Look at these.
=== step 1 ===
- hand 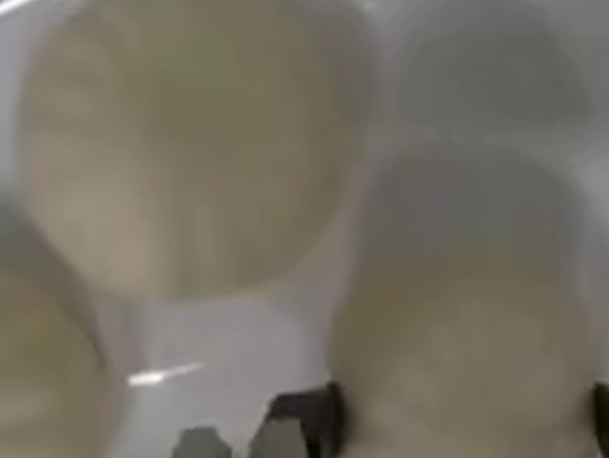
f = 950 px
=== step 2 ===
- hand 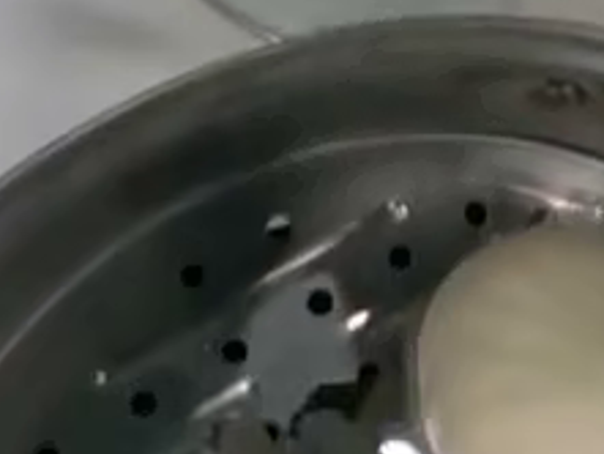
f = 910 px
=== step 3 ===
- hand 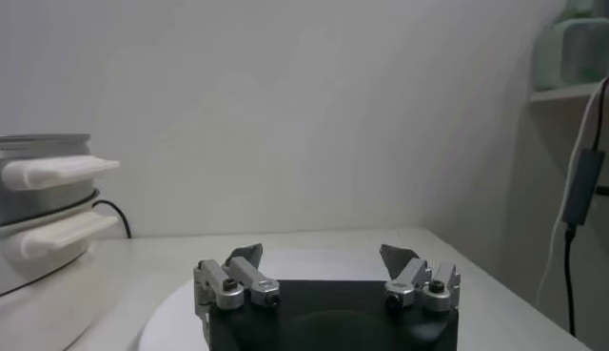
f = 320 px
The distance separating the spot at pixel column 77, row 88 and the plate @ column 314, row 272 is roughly 569mm.
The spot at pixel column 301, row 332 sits 123mm from the camera.
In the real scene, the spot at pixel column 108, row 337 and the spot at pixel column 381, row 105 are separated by 566mm, point to point.
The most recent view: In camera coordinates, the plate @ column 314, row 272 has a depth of 463mm.
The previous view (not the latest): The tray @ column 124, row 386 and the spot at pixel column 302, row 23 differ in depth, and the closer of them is the tray @ column 124, row 386.
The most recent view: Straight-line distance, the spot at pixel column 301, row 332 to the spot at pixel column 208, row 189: 560mm.
